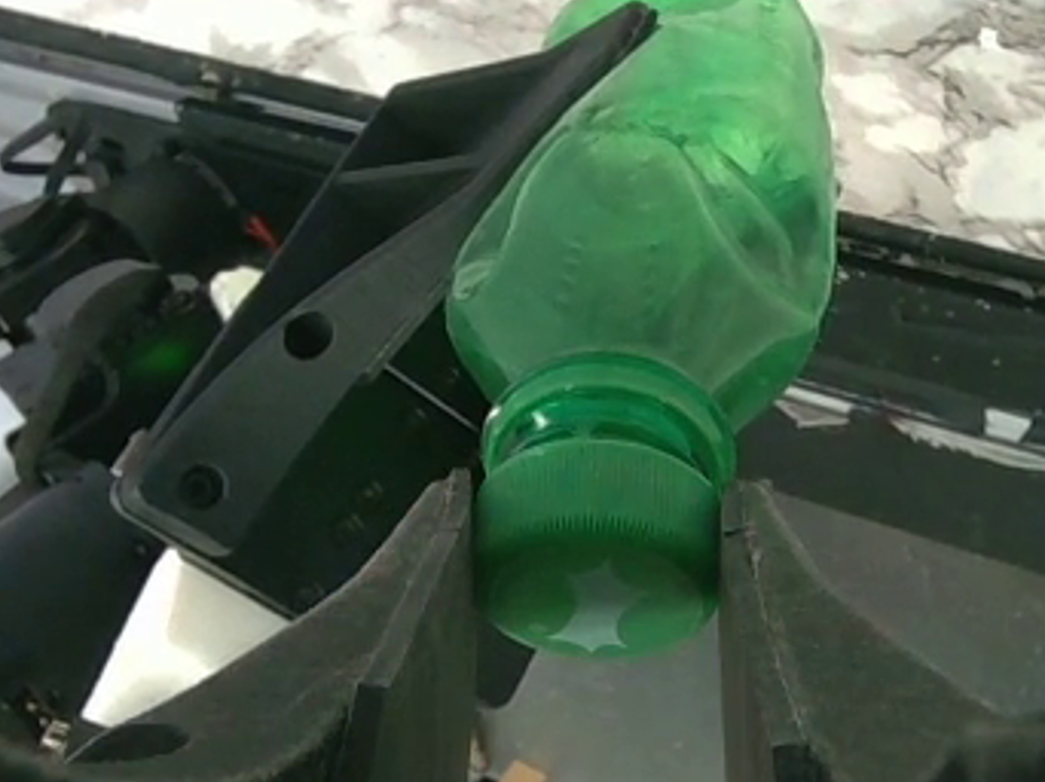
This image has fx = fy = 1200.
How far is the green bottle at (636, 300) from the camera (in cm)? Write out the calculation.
True size ~ 5.3 cm
Edge pixels: (473, 239), (801, 363)
Size in the image = sqrt((801 - 473)**2 + (363 - 239)**2) = 351 px
Depth = focal length * true size / size in the image = 1200 * 5.3 / 351 = 18.1 cm
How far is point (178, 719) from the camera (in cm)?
7.9
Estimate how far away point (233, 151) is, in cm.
55.2
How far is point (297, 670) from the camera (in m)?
0.088
